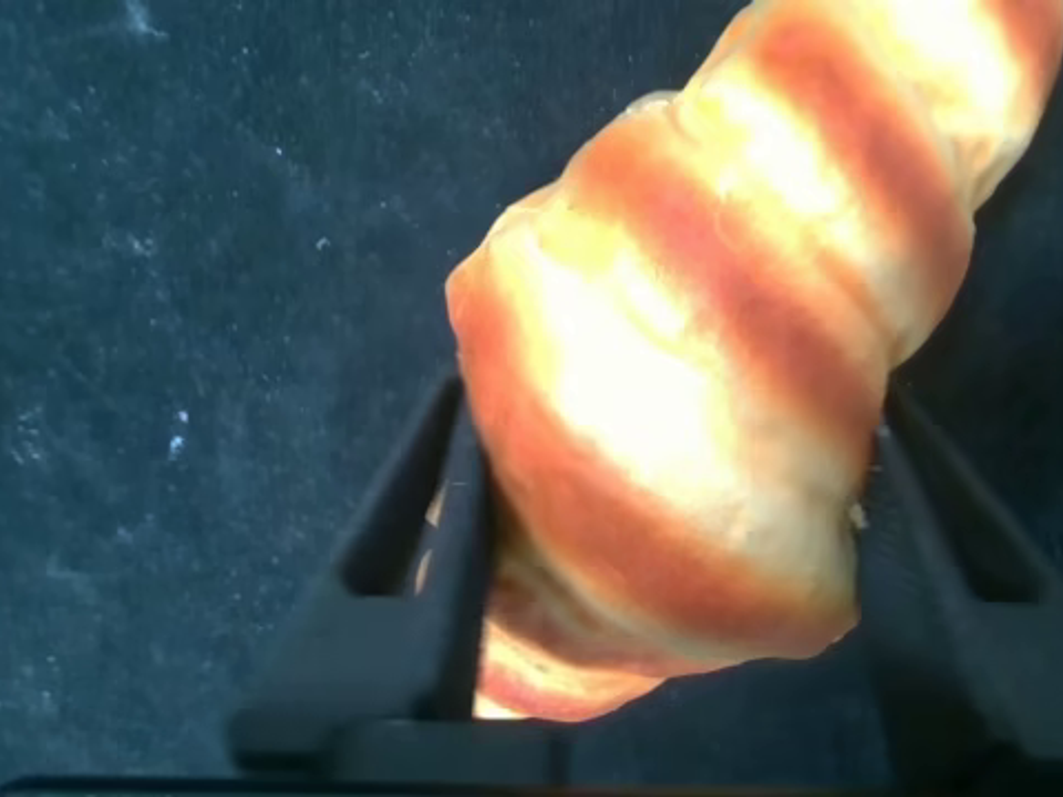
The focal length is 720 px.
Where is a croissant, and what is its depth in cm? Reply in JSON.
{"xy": [747, 333], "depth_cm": 9.7}
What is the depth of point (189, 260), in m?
0.13
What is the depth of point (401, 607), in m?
0.09
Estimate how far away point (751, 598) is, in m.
0.10
